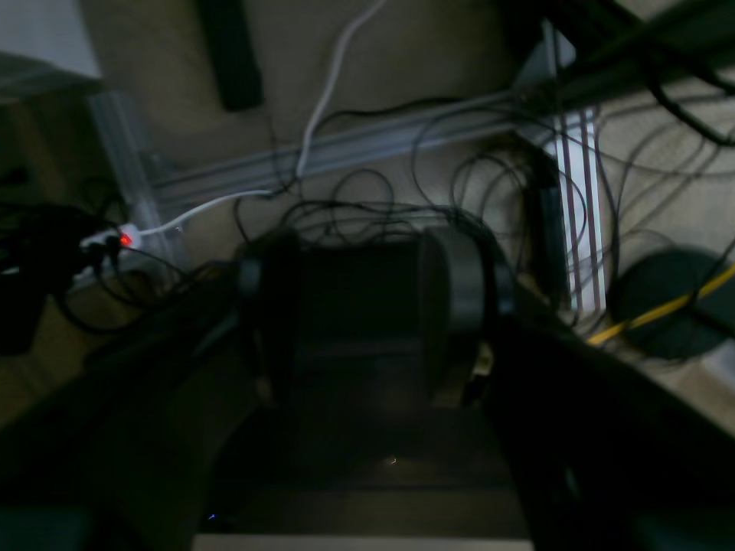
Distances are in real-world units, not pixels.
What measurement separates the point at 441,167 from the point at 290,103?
132mm

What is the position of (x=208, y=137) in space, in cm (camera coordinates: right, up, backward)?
(-13.4, 11.7, -35.4)

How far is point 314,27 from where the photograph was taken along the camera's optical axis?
31.6 cm

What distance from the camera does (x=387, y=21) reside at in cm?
30.8

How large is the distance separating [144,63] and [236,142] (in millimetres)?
100

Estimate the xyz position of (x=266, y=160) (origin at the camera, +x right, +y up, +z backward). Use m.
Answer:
(-0.085, 0.097, -0.351)

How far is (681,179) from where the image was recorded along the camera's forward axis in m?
0.328

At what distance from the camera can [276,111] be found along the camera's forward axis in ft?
1.112

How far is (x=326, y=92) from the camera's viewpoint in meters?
0.329

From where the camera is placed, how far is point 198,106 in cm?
34.8

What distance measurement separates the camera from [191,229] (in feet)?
1.237

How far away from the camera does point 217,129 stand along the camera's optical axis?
351mm

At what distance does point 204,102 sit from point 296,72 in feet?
0.275

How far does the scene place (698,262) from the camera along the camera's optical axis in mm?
344

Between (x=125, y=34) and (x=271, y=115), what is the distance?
0.456 feet

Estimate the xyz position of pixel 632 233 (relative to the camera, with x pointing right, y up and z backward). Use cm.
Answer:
(21.9, 3.5, -34.3)
